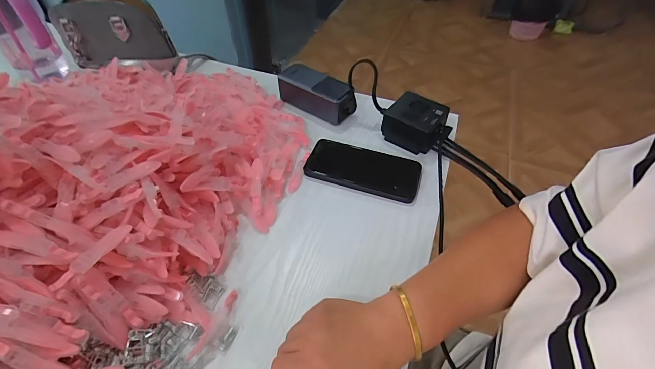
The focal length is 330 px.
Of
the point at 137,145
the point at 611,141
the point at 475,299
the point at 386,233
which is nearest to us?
the point at 475,299

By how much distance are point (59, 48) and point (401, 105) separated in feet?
2.13

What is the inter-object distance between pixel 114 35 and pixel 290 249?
487 mm

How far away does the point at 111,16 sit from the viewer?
0.54 m

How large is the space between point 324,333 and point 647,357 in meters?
0.20

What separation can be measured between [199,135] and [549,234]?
1.290ft

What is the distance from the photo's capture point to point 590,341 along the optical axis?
20.0 cm

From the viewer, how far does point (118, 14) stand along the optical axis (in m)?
0.54

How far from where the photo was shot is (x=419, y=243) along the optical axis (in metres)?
0.41

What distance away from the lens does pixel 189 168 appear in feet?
1.33

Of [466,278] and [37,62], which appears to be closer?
[466,278]

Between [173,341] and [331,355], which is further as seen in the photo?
[173,341]

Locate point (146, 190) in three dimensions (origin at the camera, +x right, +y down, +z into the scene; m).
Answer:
(-0.188, 0.006, 0.341)

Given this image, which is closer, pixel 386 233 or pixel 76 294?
pixel 76 294

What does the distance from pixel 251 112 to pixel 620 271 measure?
1.543 ft

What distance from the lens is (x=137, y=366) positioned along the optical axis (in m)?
0.30

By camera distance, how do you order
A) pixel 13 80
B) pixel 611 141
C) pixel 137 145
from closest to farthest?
pixel 137 145 → pixel 13 80 → pixel 611 141

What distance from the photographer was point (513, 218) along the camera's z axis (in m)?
0.34

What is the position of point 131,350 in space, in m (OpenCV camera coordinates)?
(-0.182, 0.155, 0.306)

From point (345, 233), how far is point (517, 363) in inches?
8.87

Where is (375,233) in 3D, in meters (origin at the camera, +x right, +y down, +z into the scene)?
(0.061, 0.063, 0.421)

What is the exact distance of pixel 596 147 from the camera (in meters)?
1.97

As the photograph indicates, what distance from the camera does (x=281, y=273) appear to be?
15.04 inches
